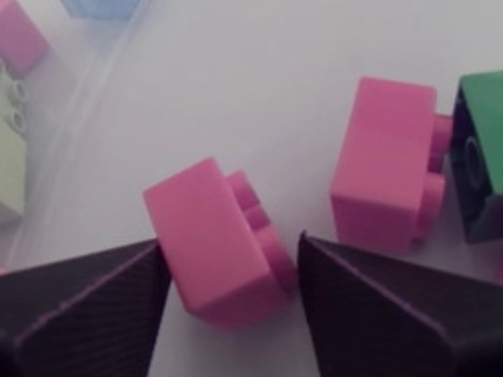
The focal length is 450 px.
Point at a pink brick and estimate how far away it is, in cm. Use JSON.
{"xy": [233, 267], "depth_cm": 9.2}
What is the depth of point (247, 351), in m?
0.105
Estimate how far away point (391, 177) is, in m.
0.089
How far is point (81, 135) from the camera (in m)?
0.161
